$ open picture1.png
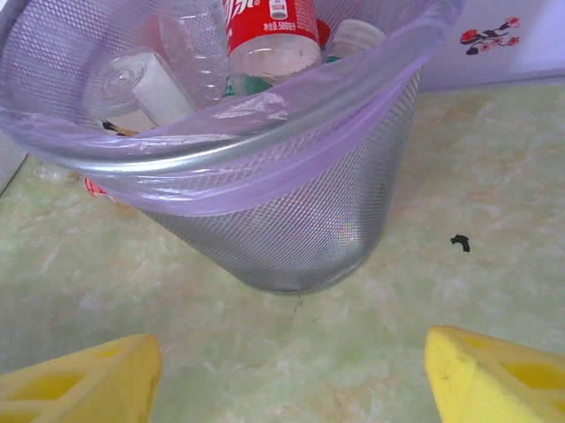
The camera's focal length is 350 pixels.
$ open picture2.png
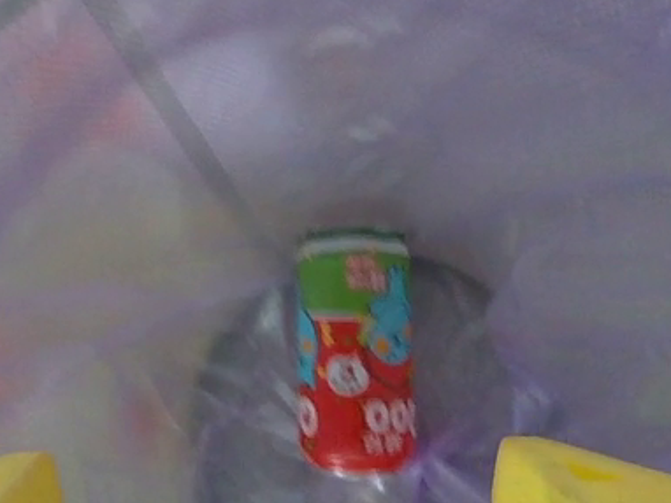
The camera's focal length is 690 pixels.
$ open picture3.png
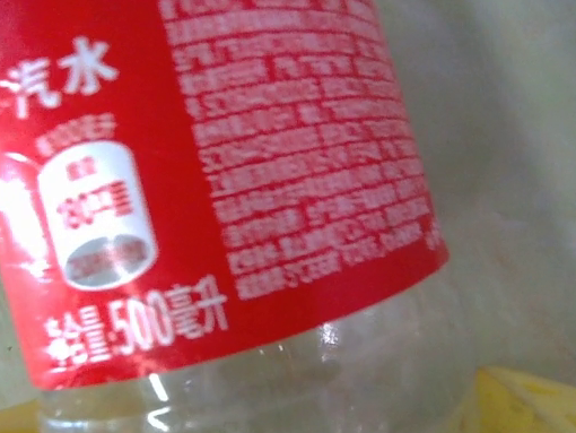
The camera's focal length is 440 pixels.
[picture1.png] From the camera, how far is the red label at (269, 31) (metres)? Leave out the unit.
0.206
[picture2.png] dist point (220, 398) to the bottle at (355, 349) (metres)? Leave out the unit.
0.088
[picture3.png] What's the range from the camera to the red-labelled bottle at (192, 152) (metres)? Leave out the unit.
0.042
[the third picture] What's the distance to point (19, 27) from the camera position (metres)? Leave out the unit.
0.043
